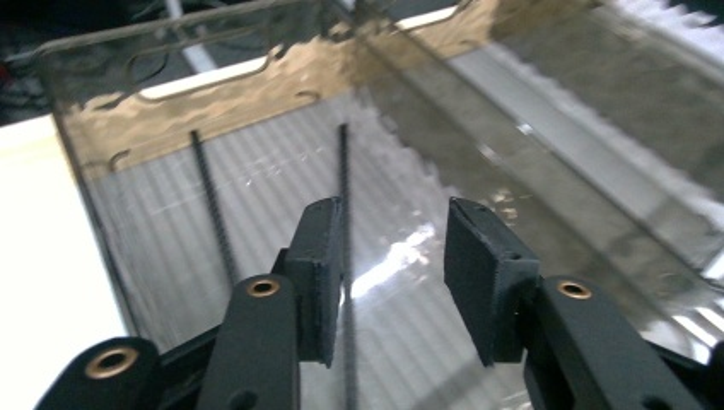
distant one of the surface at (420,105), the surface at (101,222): The surface at (420,105).
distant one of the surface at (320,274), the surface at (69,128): The surface at (69,128).
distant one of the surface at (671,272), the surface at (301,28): The surface at (301,28).
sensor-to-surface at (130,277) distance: 5.6 in.
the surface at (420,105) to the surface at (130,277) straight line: 6.0 in.
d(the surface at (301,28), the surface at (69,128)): 5.7 in.
